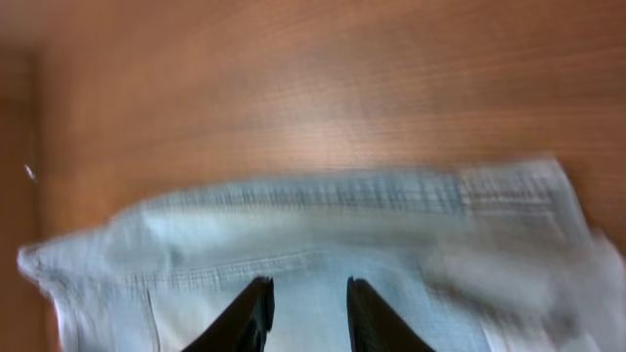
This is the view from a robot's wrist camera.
is the spot at column 96, row 112 closer than 60 cm to the camera
(Y/N) Answer: Y
Estimate the true distance between the spot at column 372, row 92 and the spot at column 476, row 155. Report lengths in cm. Tell me briefly. Answer: About 6.2 cm apart.
is the spot at column 372, row 92 behind the spot at column 481, row 76 depth-wise
(Y/N) Answer: Y
Give the depth of the spot at column 601, row 100 relative to the camera. Report lengths in cm. Tell me briefly. Answer: It's 11.3 cm away.
i need the depth for the spot at column 476, row 155
Report lengths in cm. Tell me briefly. Answer: About 14.0 cm.
Could you estimate how far the spot at column 524, row 193 is from the camera in cm? Tell me briefly. Answer: I'd estimate 12.9 cm.
